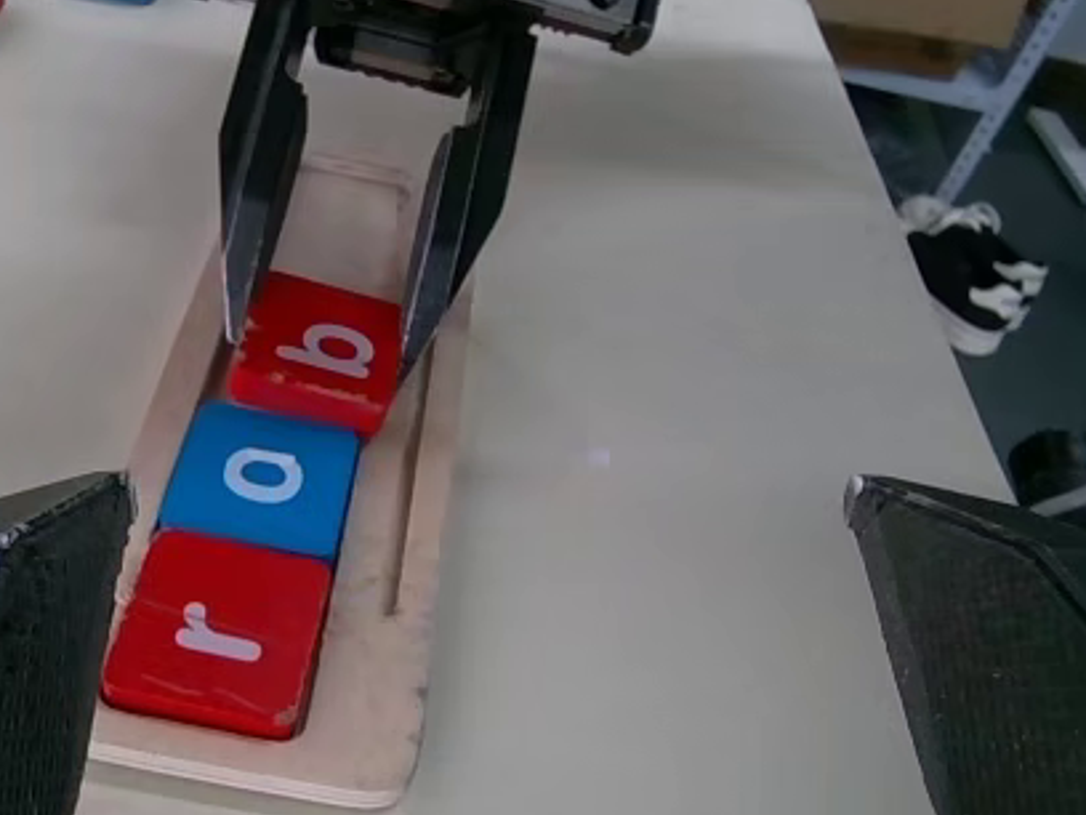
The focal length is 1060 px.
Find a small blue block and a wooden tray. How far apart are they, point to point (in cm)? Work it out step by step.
Small blue block: at (256, 478), depth ≈ 19.2 cm
Wooden tray: at (352, 757), depth ≈ 16.5 cm
Gap in the image plane ≈ 4.7 cm
Depth gap = 19.2 − 16.5 = 2.7 cm
Total distance = √(gap in the image plane² + depth gap²) = √(4.7² + 2.7²) = 5.4 cm
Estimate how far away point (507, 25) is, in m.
0.216
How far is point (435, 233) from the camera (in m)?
0.212
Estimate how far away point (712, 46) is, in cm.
35.9
